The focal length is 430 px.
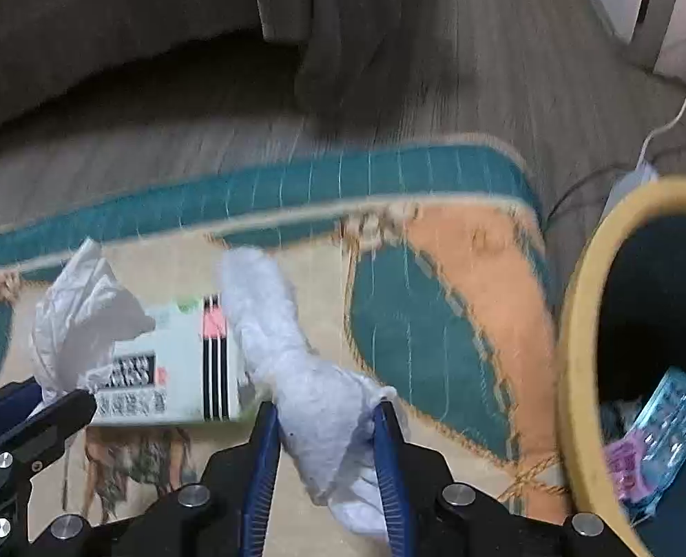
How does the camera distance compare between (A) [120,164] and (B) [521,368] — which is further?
(A) [120,164]

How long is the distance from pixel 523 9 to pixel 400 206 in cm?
83.9

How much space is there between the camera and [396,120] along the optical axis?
0.619 m

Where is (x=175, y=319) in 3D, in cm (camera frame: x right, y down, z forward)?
(-9.6, 2.3, 23.1)

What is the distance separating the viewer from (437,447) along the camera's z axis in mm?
191

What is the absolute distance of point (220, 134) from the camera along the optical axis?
2.196ft

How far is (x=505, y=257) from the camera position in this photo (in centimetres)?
23.0

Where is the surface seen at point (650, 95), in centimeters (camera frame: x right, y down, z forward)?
(57.9, -35.9, 58.8)

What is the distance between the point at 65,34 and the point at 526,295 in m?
0.879

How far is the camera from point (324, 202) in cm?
26.0

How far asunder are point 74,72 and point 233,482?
0.931 metres

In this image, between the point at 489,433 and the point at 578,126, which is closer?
the point at 489,433

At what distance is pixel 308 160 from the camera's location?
27.7cm

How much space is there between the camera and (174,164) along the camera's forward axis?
0.657 m

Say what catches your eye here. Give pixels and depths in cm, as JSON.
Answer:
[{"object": "white medicine box", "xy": [178, 374], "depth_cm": 21.7}, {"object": "bin", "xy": [580, 347], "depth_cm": 16.5}, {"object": "blister pack", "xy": [673, 416], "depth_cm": 27.3}]

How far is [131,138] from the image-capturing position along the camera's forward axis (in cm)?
71.8

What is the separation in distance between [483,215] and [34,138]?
1.089 meters

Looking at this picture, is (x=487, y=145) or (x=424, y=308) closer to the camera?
(x=424, y=308)
